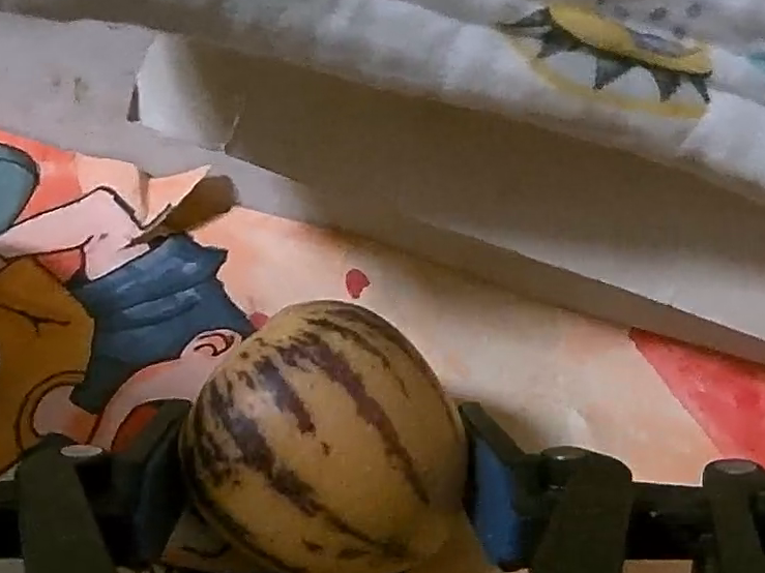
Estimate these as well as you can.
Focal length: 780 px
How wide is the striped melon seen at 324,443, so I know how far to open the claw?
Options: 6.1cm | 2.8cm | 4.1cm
4.1cm
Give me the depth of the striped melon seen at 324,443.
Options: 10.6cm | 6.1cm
10.6cm
